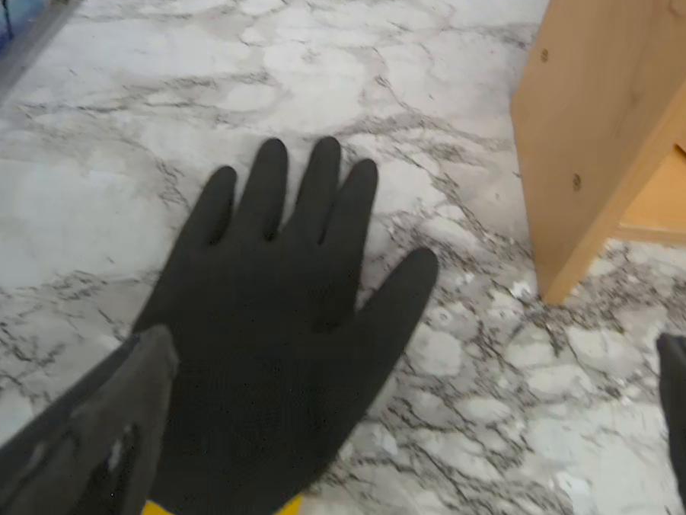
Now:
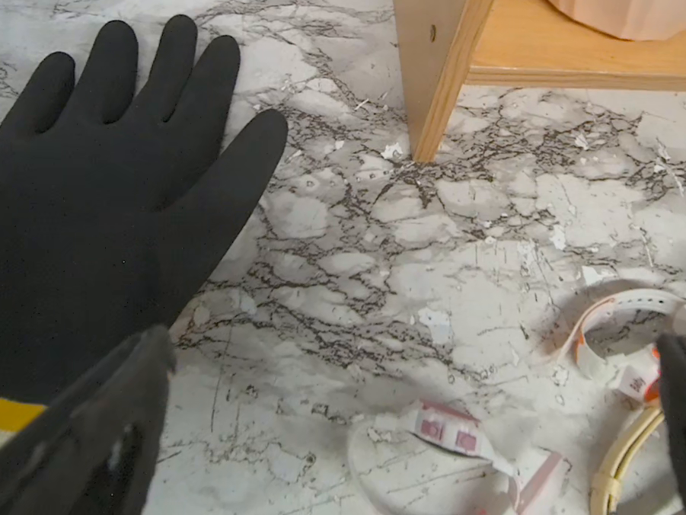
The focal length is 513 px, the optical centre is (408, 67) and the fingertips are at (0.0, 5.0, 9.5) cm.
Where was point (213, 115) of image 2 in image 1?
[357, 238]
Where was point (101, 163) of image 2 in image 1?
[264, 279]
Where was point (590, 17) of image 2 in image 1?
out of view
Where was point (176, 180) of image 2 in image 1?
[329, 304]
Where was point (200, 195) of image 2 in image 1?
[359, 326]
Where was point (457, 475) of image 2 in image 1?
out of view
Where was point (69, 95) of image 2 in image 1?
[232, 208]
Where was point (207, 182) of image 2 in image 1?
[364, 313]
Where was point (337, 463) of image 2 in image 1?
out of view
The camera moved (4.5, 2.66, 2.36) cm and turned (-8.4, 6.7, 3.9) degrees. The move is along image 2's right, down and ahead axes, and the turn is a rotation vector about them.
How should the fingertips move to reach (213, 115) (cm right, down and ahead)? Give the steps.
Match in image 1: (357, 238)
Lens distortion: small
Without the rotation = (357, 238) rotated by (8.4, -6.7, -3.9) degrees = (308, 165)
Disparity in x = 308 - 213 = 95 px
Pixels from centre = 308 - 408 = -100 px
Depth = (focal length * move right - pixels from centre * move ahead) / disparity = (513 * 4.5 - (-100) * 2.36) / 95 = (2308.5 - (-236)) / 95 = 2544.5 / 95 = 26.8 cm
Right of the camera: about -10.2 cm
Down from the camera: about 2.3 cm
Offset = (right, down, depth) - fingertips = (-10.2, 2.3, 26.8) - (0.0, 5.0, 9.5) = (-10.2, -2.7, 17.3) cm
Between the fingers? no
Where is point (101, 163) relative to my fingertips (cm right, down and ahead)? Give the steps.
Match in image 1: (264, 279)
Lens distortion: small
Without the rotation = (264, 279) rotated by (8.4, -6.7, -3.9) degrees = (218, 213)
Disparity in x = 218 - 101 = 117 px
Pixels from centre = 218 - 408 = -190 px
Depth = (focal length * move right - pixels from centre * move ahead) / disparity = (513 * 4.5 - (-190) * 2.36) / 117 = (2308.5 - (-448.4)) / 117 = 2756.9 / 117 = 23.6 cm
Right of the camera: about -14.2 cm
Down from the camera: about 4.1 cm
Offset = (right, down, depth) - fingertips = (-14.2, 4.1, 23.6) - (0.0, 5.0, 9.5) = (-14.2, -0.9, 14.1) cm
Between the fingers? no
